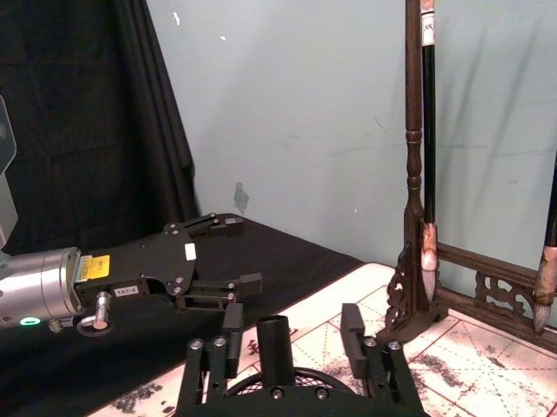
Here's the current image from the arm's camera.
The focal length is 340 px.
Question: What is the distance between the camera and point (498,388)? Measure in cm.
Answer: about 27.1 cm

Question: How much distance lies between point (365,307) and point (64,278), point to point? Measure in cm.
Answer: about 30.1 cm

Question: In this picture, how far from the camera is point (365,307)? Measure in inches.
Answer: about 15.5 in

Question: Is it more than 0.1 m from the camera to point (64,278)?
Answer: yes

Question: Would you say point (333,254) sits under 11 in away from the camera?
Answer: no

